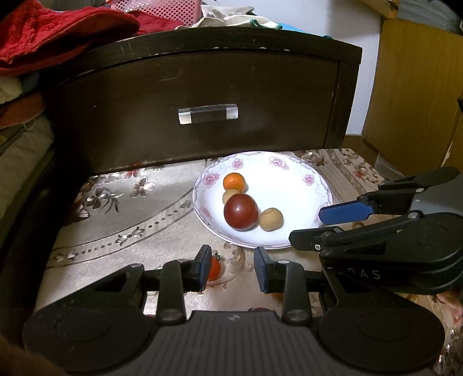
width across the dark red tomato at (240, 210) (mm):
38
farther of the white floral plate and the red fruit at (217, 267):
white floral plate
measured depth of the dark red tomato at (240, 210) (mm):
234
